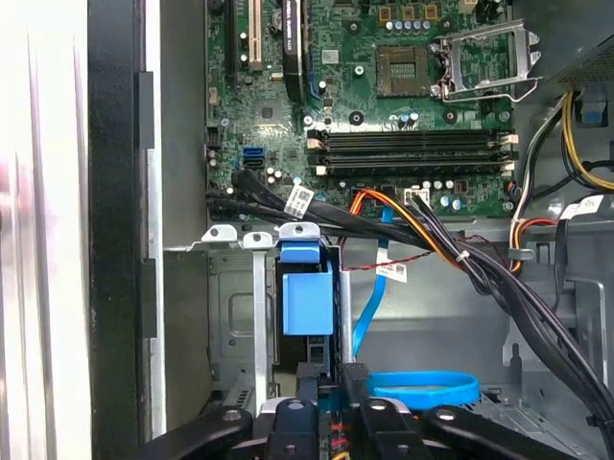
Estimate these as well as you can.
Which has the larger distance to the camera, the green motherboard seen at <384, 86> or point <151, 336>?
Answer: The green motherboard seen at <384, 86>
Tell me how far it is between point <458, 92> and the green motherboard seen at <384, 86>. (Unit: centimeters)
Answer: Approx. 5.8 centimeters
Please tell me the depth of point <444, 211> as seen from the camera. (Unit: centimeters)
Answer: Approx. 30.4 centimeters
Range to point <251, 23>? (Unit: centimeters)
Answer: Approx. 30.0 centimeters
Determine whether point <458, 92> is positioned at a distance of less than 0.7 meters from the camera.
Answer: Yes
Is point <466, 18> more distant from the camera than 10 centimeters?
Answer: Yes
